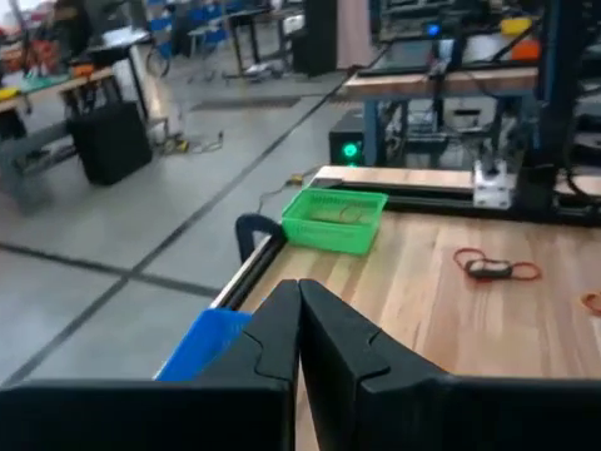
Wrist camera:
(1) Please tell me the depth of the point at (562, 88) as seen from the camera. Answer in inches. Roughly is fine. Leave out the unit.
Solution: 23
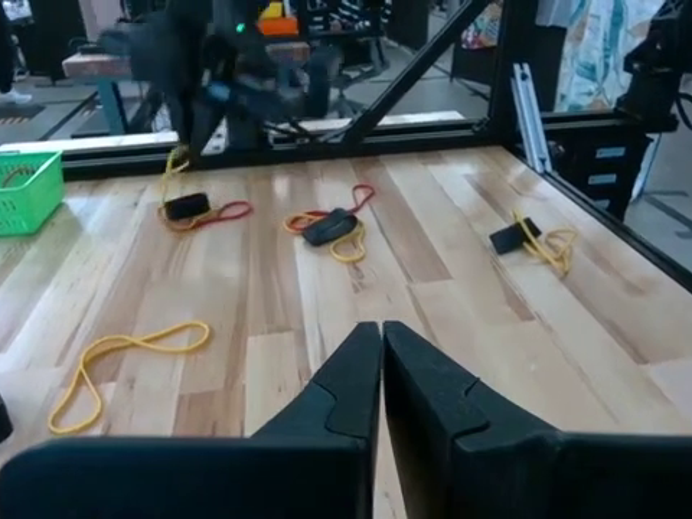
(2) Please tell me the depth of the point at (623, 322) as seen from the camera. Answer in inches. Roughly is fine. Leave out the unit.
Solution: 14
